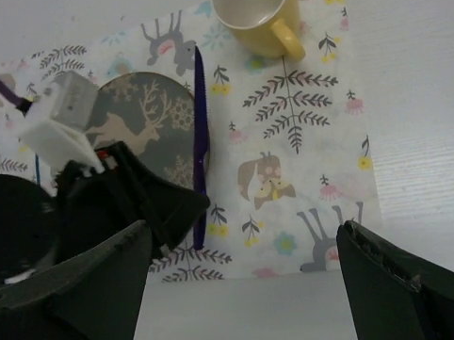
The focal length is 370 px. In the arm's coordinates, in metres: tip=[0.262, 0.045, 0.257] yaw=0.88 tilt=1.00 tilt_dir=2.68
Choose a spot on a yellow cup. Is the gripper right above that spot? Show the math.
Yellow cup: pixel (255, 4)
Going straight down, the gripper lands at: (328, 219)
Gap right in the picture ~ -0.064 m
Gap up in the picture ~ 0.236 m
Picture right, in the arm's axes = (cos(yaw), sin(yaw)) = (cos(0.88), sin(0.88)) = (0.637, 0.771)
Picture up, in the arm's axes = (-sin(yaw), cos(yaw)) = (-0.771, 0.637)
Move = gap right * picture right + gap up * picture up = -0.064 * (0.637, 0.771) + 0.236 * (-0.771, 0.637) = (-0.223, 0.101) m
Goal = tip + move = (0.262, 0.045) + (-0.223, 0.101) = (0.039, 0.146) m
Distance to move = sqrt((-0.223)**2 + 0.101**2) = 0.245 m
Lined up (within 0.02 m)? 0.245 >= 0.02, so no
